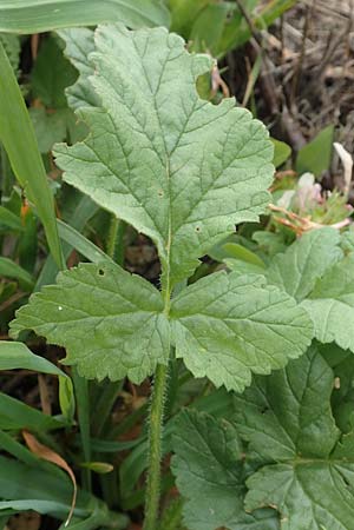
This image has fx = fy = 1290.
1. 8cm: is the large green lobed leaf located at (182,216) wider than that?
yes
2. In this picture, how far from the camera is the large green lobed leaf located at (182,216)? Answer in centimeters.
52.3cm
